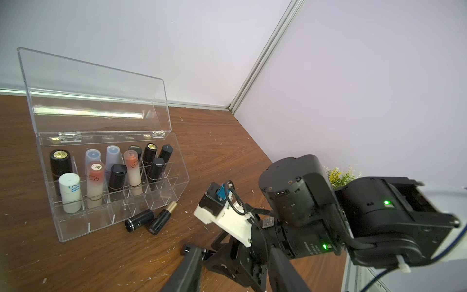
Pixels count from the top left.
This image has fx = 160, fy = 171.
Is more or less of the organizer at 76,224 found on the photo's right half than on its left half?
=> Less.
Would a person facing the camera need to reach to their right to get the stubby black lipstick at 139,220?
=> Yes.
Turn this photo upside down. Is the black-and-gold lipstick at 161,217 then to the left or right of the gripper?
=> Right.
Could a small leftward step, from the camera's view, help line the gripper up with the black-and-gold lipstick at 161,217?
=> Yes.
